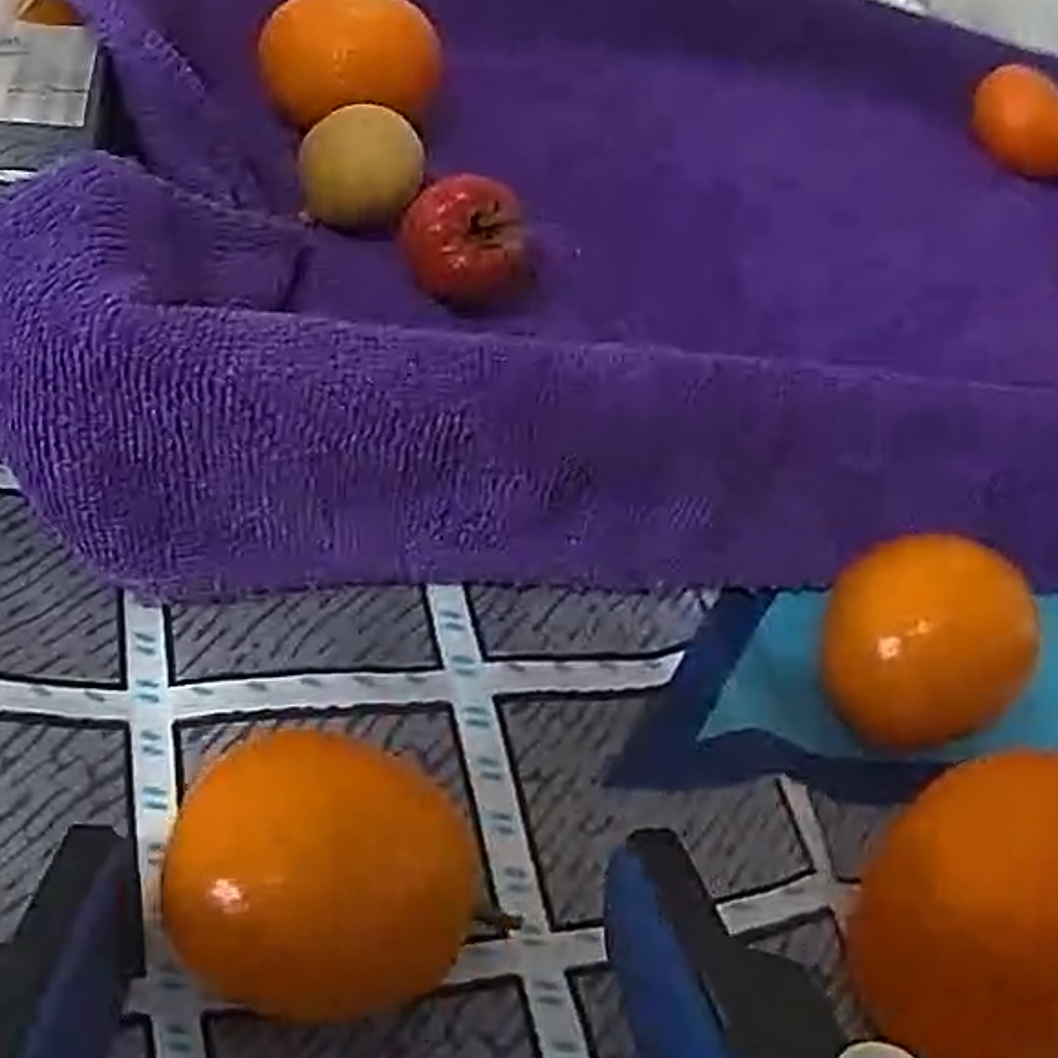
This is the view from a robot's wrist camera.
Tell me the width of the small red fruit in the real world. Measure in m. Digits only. 0.021
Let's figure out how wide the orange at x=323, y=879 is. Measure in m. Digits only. 0.031
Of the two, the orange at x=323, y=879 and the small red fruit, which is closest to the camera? orange
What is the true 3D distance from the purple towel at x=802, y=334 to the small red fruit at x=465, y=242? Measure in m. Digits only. 0.076
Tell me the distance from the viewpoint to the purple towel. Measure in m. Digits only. 0.212
